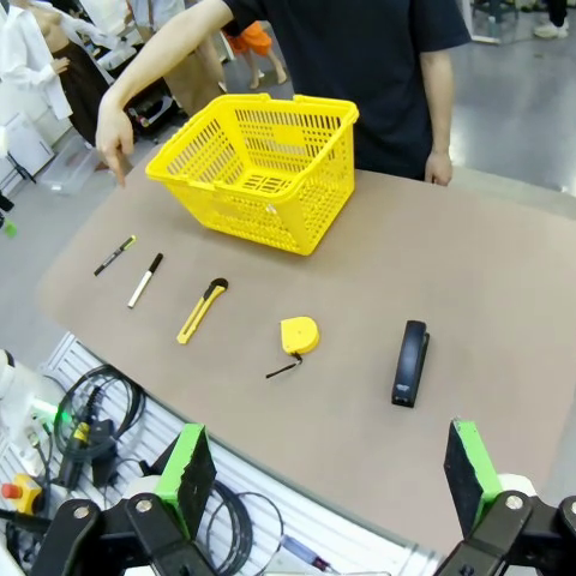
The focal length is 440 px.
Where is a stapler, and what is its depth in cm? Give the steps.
Pixel: (412, 361)
Edge pixels: (402, 406), (419, 320)
Size in the image = √((419 - 402)² + (406 - 320)²) = 88 px
Physical size ≈ 12.1 cm
Depth = focal length · physical size / size in the image = 440 · 12.1 / 88 = 60.5 cm
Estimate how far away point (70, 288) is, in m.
0.928
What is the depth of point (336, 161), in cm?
71.9
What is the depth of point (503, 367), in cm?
58.9
